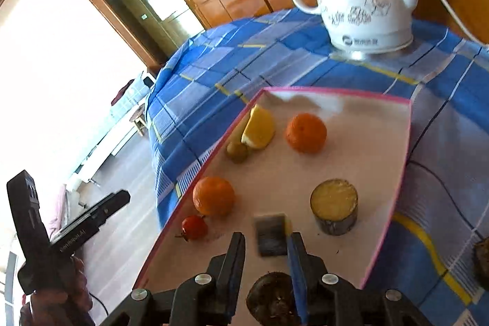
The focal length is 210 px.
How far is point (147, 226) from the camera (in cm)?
114.8
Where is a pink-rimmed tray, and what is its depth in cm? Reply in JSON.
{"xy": [363, 240], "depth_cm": 14.6}
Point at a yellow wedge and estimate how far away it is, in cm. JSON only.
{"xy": [259, 128], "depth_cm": 22.6}
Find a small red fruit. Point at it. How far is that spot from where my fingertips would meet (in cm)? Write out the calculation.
Where the fingertips would meet: pixel (267, 240), depth ≈ 12.9 cm
Small red fruit: pixel (194, 227), depth ≈ 20.3 cm
Forward = object depth - fingertip depth = 20.3 - 12.9 = 7.4 cm
Right of the fingertips ≈ -7.3 cm
Down from the fingertips ≈ 1.0 cm
Total distance = √(forward² + right² + down²) = √(7.4² + (-7.3)² + 1.0²) = 10.4 cm
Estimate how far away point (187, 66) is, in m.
0.629
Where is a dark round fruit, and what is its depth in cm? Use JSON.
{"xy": [272, 302], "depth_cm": 12.7}
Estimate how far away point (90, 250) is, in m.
1.363
